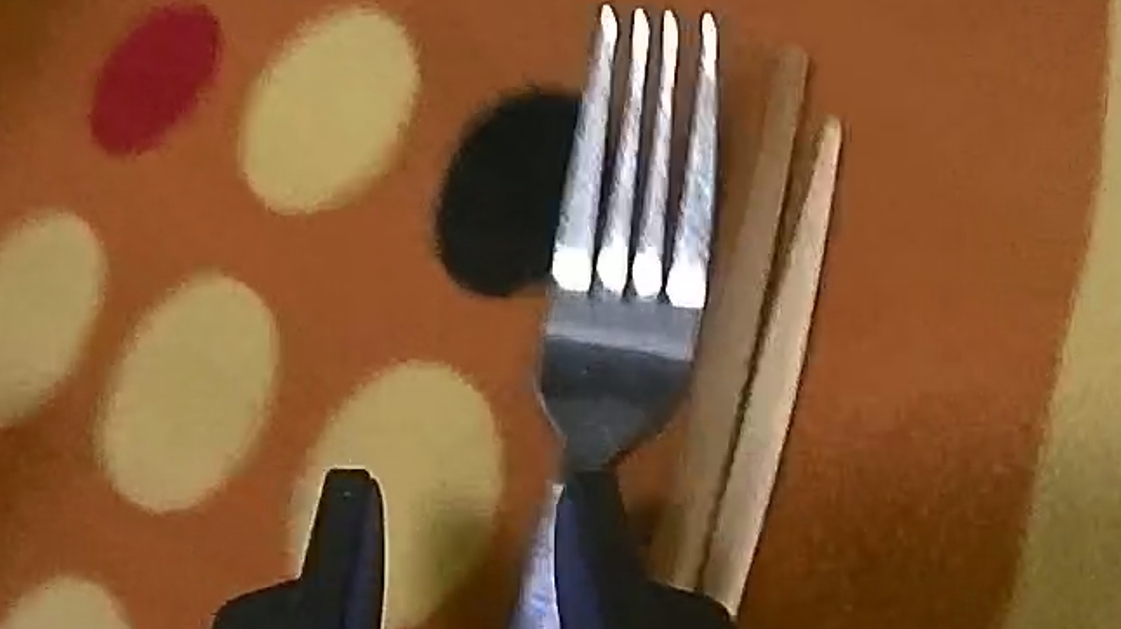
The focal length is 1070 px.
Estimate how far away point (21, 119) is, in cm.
21.1
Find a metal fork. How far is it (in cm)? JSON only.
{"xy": [623, 324], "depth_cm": 15.2}
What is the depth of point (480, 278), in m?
0.166
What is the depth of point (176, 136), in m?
0.196
